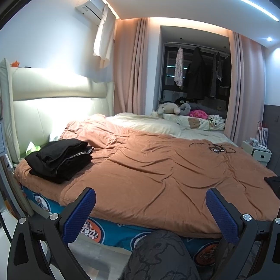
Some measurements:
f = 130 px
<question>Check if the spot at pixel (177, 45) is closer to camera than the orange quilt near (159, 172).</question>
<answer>nope</answer>
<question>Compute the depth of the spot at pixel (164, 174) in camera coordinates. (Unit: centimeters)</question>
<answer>62.5 centimeters</answer>
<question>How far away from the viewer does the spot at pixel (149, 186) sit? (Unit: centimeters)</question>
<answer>52.1 centimeters</answer>
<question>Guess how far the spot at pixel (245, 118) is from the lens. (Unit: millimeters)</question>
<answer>1521 millimeters</answer>
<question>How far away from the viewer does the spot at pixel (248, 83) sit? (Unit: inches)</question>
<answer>52.9 inches</answer>
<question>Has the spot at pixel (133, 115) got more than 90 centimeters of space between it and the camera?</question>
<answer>yep</answer>
